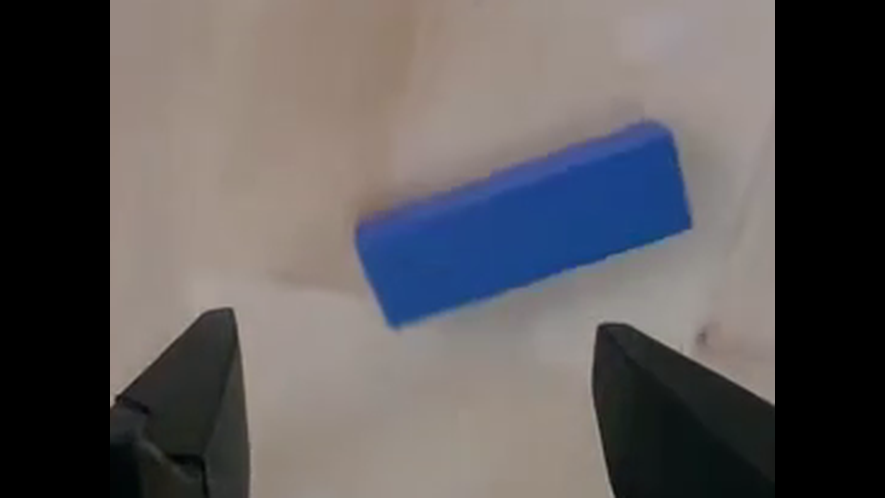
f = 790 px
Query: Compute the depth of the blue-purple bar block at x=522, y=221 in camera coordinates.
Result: About 18.2 centimeters.
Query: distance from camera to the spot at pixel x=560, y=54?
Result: Its depth is about 18.1 centimeters.
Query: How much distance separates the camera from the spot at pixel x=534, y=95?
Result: It's roughly 18.4 centimeters from the lens.
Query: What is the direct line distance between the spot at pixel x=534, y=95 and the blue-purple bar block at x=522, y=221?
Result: Somewhere around 3.0 centimeters.
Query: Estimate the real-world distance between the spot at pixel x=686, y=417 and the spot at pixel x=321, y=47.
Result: That's roughly 12.7 centimeters.
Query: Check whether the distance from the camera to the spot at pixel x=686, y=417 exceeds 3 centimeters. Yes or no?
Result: Yes.
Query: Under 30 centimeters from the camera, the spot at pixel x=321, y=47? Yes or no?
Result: Yes.
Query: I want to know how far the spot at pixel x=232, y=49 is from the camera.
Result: 17.4 centimeters or so.
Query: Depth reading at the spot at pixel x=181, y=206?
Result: About 18.7 centimeters.
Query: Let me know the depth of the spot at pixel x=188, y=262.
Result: Its depth is about 19.3 centimeters.
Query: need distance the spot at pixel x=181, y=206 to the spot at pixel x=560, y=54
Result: Straight line: 9.7 centimeters.
